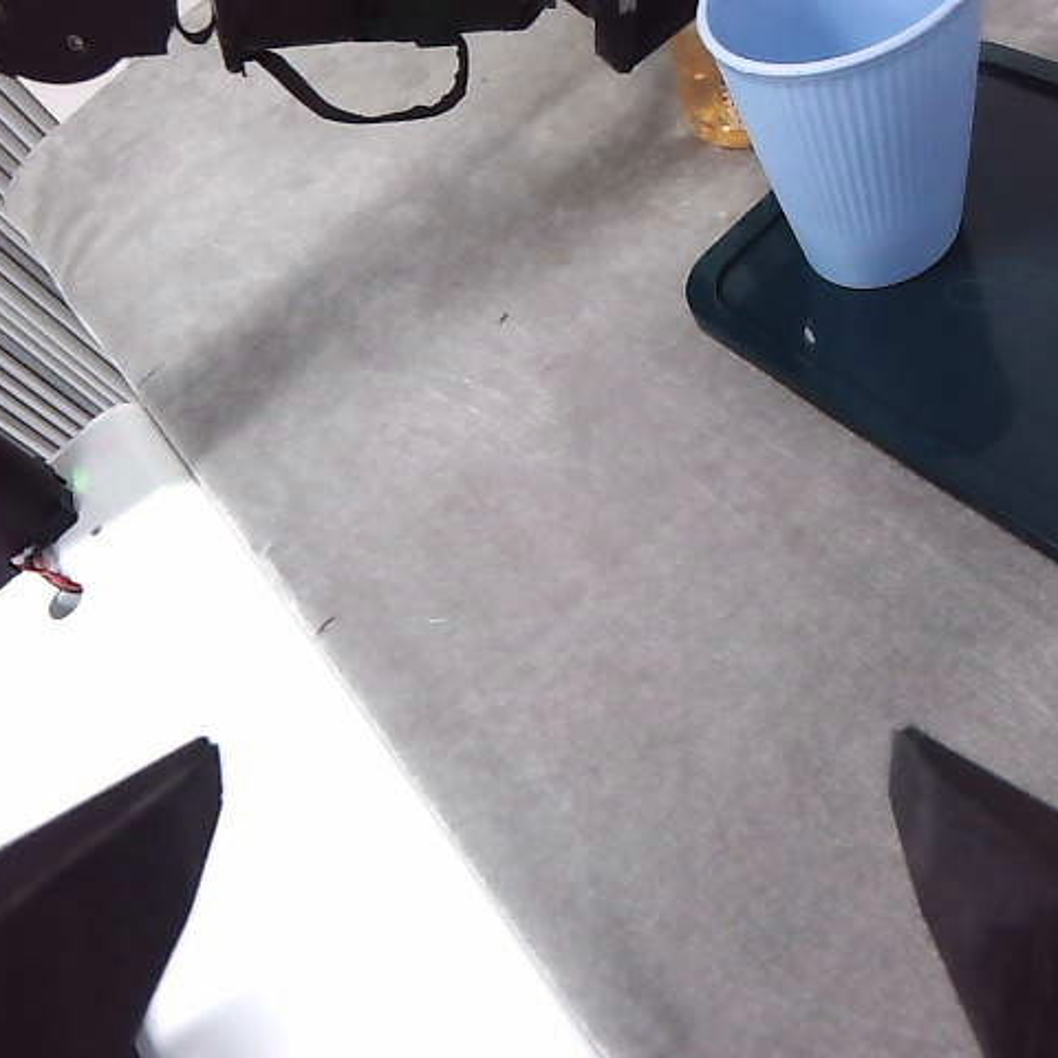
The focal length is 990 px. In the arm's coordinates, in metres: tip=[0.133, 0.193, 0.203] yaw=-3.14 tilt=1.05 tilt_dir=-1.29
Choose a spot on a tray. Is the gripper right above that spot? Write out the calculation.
Tray: at (1052, 375)
Spot straight below the gripper: (853, 1010)
Error right in the picture: about 0.092 m
Error up in the picture: about 0.175 m
Picture right, in the arm's axes = (cos(yaw), sin(yaw)) = (cos(-3.14), sin(-3.14)) = (-1.000, -0.002)
Picture up, in the arm's axes = (-sin(yaw), cos(yaw)) = (0.002, -1.000)
Move = error right * picture right + error up * picture up = 0.092 * (-1.000, -0.002) + 0.175 * (0.002, -1.000) = (-0.092, -0.175) m
Target = tip + move = (0.133, 0.193) + (-0.092, -0.175) = (0.041, 0.018) m
Length of the move = sqrt((-0.092)^2 + (-0.175)^2) = 0.198 m
Lined up (within 0.02 m)? 0.198 >= 0.02, so no
